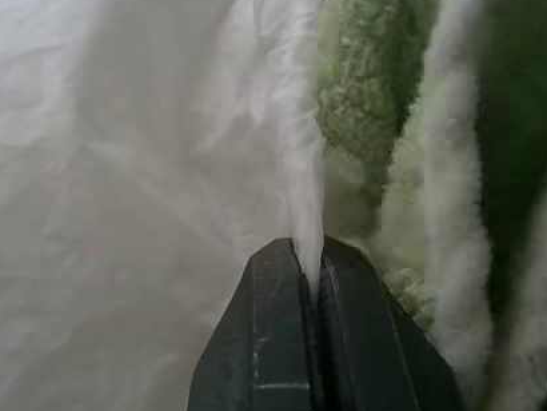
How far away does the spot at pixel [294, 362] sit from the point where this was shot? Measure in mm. 63
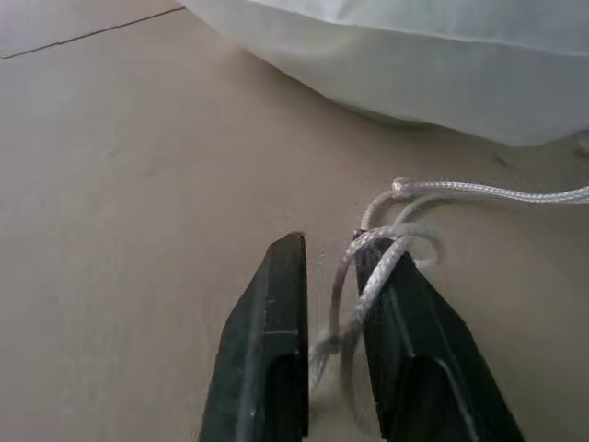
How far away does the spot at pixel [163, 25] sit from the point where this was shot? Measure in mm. 224
